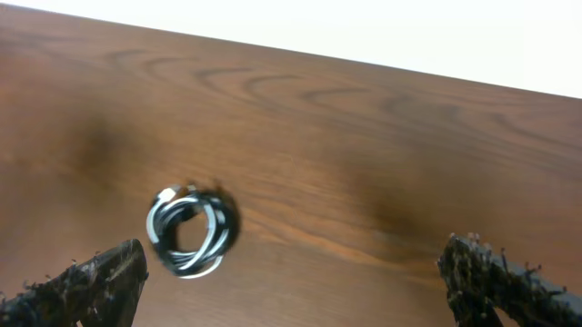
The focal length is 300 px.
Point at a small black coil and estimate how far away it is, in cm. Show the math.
Position in the image: (180, 203)
Edges: (183, 277), (198, 190)
Apparent size = sqrt((198 - 183)^2 + (277 - 190)^2) = 88 px
True size: about 10.7 cm
Distance = focal length * true size / apparent size = 300 * 10.7 / 88 = 36.5 cm
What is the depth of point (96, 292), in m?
0.071
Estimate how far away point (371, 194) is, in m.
0.402
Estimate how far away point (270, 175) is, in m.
0.426
